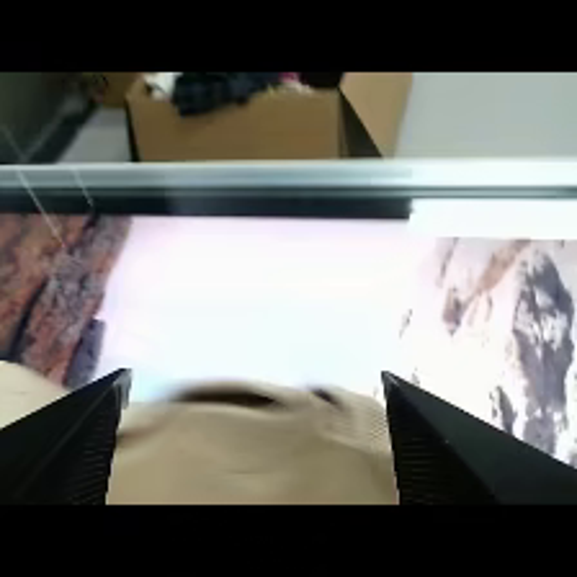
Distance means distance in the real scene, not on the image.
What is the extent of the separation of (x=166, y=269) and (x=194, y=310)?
57 millimetres

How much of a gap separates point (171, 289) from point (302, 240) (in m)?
0.110

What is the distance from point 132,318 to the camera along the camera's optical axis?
43.6 centimetres

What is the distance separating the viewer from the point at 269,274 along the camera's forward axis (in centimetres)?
44.5

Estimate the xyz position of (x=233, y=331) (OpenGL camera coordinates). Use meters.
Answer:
(-0.012, -0.008, -0.411)

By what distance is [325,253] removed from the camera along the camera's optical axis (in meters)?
0.449

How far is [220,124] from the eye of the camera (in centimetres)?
60.1

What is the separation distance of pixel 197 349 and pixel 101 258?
0.142 meters

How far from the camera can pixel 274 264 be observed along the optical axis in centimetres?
45.2

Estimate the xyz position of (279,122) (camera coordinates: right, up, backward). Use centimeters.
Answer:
(2.8, 19.4, -58.0)

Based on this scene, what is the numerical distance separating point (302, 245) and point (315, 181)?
0.315 ft

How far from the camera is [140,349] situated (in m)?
0.413

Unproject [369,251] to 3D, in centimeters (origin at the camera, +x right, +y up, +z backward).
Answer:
(8.9, 5.1, -44.3)

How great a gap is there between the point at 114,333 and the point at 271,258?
13.1 centimetres

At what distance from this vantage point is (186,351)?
405 millimetres

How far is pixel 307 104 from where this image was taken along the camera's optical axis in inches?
21.99

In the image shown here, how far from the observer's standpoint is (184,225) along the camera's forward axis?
19.90 inches

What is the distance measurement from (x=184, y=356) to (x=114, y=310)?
79 mm
